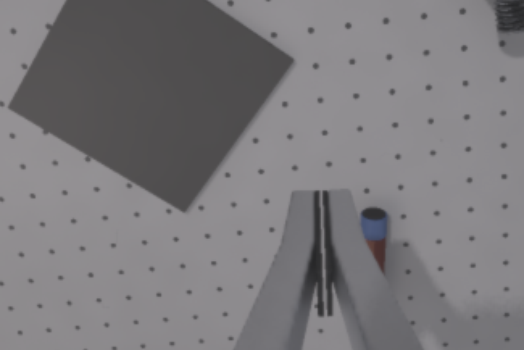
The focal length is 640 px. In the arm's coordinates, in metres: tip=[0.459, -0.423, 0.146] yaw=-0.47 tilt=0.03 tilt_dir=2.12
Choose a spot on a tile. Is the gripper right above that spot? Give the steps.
Tile: pixel (147, 75)
Spot straight below the gripper: (323, 108)
Gap right in the picture ≈ -0.064 m
Gap up in the picture ≈ 0.016 m
Picture right, in the arm's axes = (cos(yaw), sin(yaw)) = (cos(-0.47), sin(-0.47)) = (0.892, -0.453)
Picture up, in the arm's axes = (-sin(yaw), cos(yaw)) = (0.453, 0.892)
Move = gap right × picture right + gap up × picture up = -0.064 × (0.892, -0.453) + 0.016 × (0.453, 0.892) = (-0.050, 0.043) m
Goal = tip + move = (0.459, -0.423) + (-0.050, 0.043) = (0.409, -0.380) m
Length of the move = √((-0.050)² + 0.043²) = 0.066 m
Lined up (within 0.02 m)? 0.066 ≥ 0.02, so no
